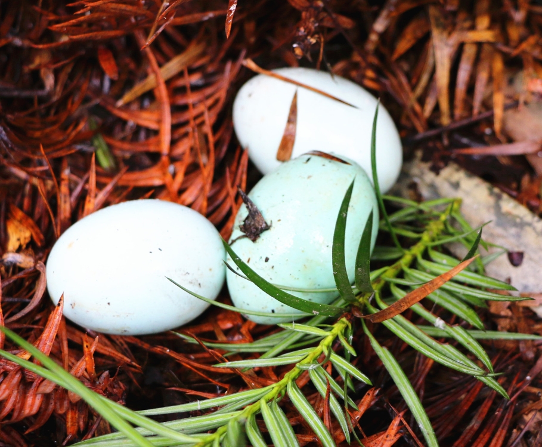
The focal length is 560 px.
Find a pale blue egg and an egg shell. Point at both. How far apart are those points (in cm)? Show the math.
Pale blue egg: at (300, 231), depth ≈ 17.3 cm
Egg shell: at (136, 267), depth ≈ 17.3 cm
Gap in the image plane ≈ 5.2 cm
Depth gap = 17.3 - 17.3 = 0.0 cm
Total distance = √(gap in the image plane² + depth gap²) = √(5.2² + 0.0²) = 5.2 cm
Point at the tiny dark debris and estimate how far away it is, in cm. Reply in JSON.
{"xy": [253, 219], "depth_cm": 17.7}
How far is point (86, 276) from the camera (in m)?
0.17
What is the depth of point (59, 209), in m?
0.21
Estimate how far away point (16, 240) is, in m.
0.20
